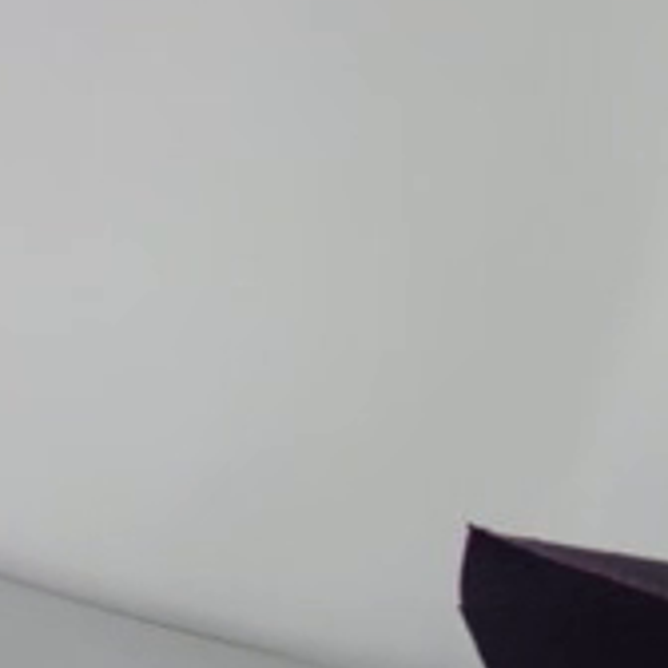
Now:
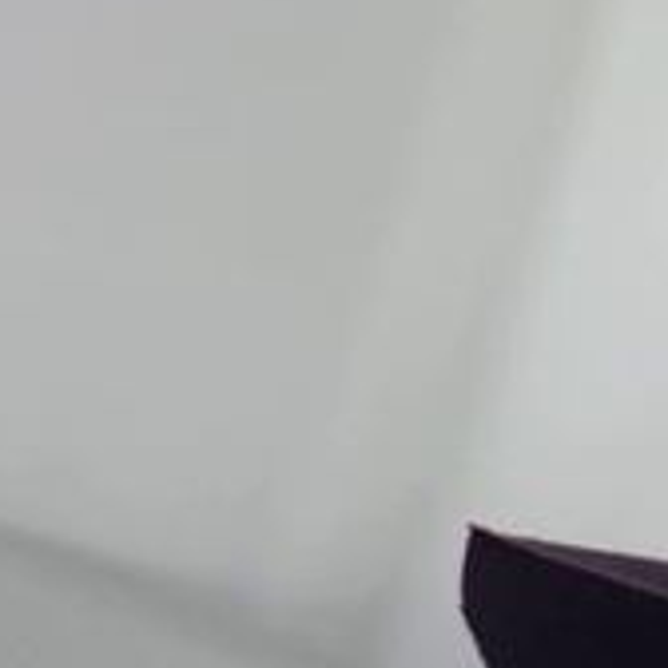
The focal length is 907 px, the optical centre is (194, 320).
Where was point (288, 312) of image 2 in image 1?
[530, 366]
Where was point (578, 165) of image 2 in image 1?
out of view
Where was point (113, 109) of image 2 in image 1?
[316, 103]
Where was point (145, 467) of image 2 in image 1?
[343, 549]
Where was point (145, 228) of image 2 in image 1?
[357, 262]
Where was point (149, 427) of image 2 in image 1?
[351, 505]
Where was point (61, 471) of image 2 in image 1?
[240, 555]
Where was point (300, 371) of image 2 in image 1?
[538, 437]
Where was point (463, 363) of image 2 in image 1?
out of view
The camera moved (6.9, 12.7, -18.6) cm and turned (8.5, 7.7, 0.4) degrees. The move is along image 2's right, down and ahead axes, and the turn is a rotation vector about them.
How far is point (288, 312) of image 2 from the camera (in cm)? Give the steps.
Same point in image 1: (530, 366)
Lens distortion: too large to triangulate
Estimated depth ≈ 79.3 cm
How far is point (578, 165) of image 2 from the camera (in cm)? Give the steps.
Same point in image 1: out of view, so can't triangulate
Estimated depth ≈ 81.3 cm
